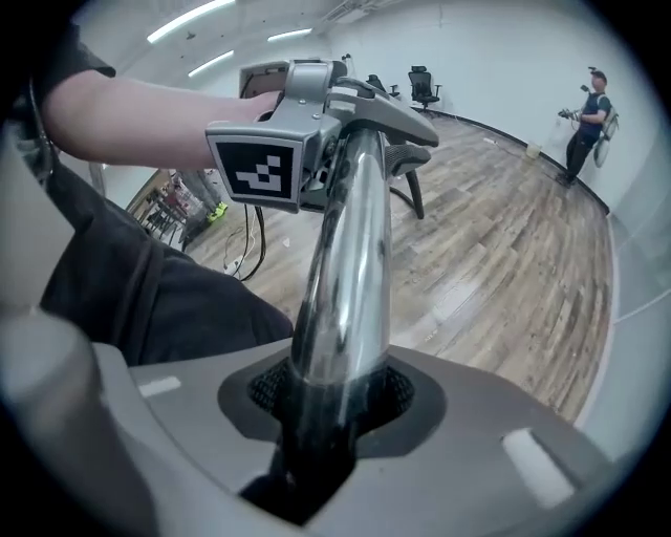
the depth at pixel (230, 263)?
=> Maybe 1.306 meters.
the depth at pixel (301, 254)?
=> Maybe 1.152 meters.
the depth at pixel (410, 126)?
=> Maybe 0.103 meters.
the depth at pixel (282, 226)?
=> Maybe 1.383 meters.
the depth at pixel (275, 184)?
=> Maybe 0.096 meters.
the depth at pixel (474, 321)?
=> Maybe 0.643 meters.
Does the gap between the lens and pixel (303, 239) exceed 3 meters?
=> No
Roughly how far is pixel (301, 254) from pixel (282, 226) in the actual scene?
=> Roughly 0.423 meters in a straight line.
